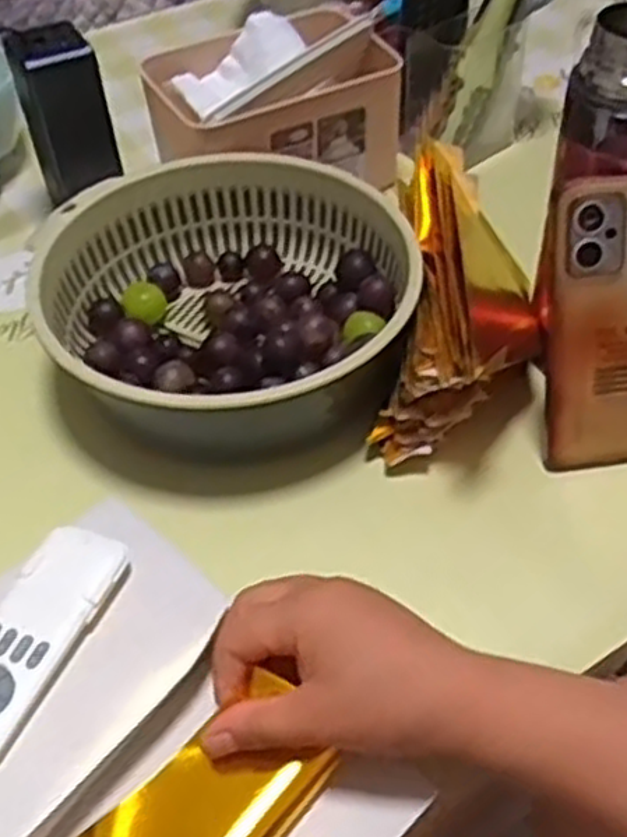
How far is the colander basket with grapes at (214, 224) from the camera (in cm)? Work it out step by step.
Edges: (26, 292), (422, 292)
Real span ≈ 24.5 cm
Apparent span = 422 - 26 = 396 px
Focal length ≈ 940 px
Distance from the camera = focal length × real span / apparent span = 940 × 24.5 / 396 = 58.2 cm
